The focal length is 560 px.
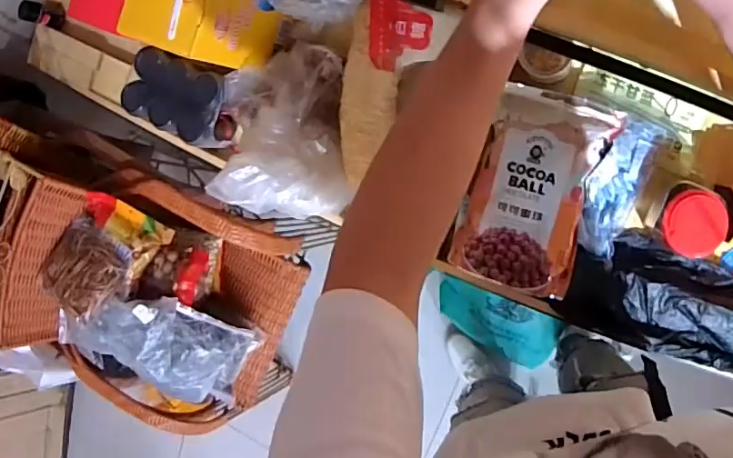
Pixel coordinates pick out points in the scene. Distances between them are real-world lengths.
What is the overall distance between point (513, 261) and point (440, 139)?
1.636 feet

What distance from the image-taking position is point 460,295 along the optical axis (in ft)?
4.78

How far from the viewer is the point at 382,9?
0.81m

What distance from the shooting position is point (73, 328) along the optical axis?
1083 mm

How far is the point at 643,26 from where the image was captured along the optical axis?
0.46 m

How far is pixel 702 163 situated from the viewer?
77.7cm

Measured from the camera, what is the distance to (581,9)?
48.6 centimetres

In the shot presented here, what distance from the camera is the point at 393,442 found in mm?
293

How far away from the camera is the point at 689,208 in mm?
662

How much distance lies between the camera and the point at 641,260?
815 mm

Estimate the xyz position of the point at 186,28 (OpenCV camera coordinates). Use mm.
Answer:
(-279, -285, 766)

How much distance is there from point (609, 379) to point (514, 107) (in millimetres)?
445

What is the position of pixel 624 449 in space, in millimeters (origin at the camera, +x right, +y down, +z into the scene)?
(207, 196, 411)

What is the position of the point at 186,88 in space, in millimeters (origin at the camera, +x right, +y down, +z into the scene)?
(-321, -232, 917)
